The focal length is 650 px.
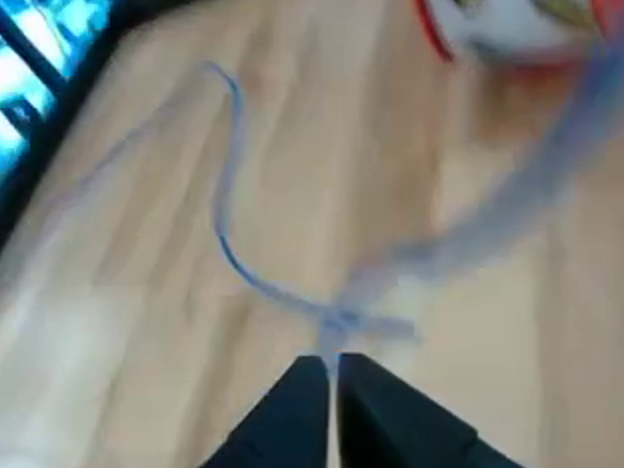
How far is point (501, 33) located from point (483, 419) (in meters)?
0.12

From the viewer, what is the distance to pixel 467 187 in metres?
0.25

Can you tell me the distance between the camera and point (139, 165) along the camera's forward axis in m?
0.38

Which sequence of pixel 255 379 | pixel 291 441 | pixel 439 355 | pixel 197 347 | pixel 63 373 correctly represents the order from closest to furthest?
1. pixel 291 441
2. pixel 439 355
3. pixel 255 379
4. pixel 197 347
5. pixel 63 373

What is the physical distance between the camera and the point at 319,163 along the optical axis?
0.30 m

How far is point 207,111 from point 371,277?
0.18 m

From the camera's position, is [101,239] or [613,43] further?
[101,239]

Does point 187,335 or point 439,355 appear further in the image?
point 187,335

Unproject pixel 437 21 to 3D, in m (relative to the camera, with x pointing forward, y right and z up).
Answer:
(0.228, 0.042, 0.072)

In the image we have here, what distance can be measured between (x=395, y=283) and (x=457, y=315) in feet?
0.09

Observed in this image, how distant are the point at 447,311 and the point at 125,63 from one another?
367mm

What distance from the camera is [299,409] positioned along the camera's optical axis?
8.2cm

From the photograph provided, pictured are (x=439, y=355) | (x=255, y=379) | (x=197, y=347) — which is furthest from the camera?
(x=197, y=347)

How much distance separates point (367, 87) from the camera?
1.059 ft

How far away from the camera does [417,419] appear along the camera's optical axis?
7.9 cm

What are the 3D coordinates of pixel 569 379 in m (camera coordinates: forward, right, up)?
(0.185, 0.072, -0.041)

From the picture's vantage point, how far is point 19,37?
2549 mm

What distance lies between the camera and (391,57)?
0.33 meters

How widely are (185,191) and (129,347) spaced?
0.314ft

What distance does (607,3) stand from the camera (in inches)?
9.40

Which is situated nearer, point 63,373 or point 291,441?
point 291,441

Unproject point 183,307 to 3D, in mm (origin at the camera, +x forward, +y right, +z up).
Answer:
(280, -57, -32)

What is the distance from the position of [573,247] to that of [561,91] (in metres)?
0.08
